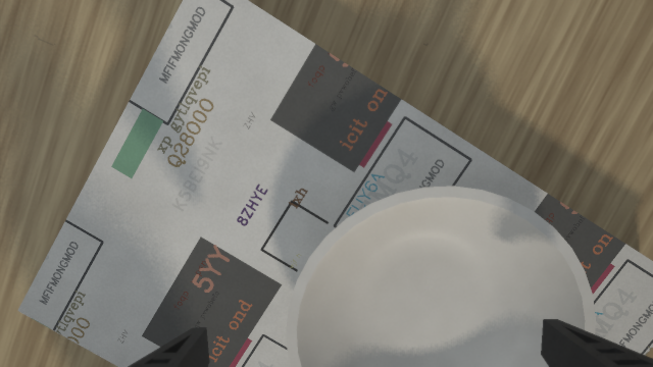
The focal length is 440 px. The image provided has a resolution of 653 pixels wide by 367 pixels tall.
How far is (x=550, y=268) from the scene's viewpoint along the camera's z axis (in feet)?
0.42

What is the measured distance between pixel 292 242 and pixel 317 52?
2.43 inches

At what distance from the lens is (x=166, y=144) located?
142 mm

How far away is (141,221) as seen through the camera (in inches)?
5.79

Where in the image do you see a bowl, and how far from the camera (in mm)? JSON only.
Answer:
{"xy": [436, 285], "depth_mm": 145}

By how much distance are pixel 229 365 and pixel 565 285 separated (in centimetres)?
11.2

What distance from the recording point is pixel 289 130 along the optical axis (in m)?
0.14

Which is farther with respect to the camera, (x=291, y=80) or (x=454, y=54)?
(x=454, y=54)

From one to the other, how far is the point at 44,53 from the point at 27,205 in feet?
0.19

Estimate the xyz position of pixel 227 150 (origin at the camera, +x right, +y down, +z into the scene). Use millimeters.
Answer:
(-32, -11, 142)

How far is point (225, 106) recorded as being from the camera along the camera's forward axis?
14.0 cm

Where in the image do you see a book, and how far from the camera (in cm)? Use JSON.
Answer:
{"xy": [263, 194], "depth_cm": 14.5}

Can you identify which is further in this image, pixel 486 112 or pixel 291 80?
pixel 486 112

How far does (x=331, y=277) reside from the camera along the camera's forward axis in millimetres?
138

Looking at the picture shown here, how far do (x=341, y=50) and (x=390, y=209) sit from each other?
0.07 metres

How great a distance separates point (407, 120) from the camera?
0.458 feet

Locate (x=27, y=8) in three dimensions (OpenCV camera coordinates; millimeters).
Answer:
(-108, -63, 160)

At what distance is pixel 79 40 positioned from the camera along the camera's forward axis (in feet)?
0.53
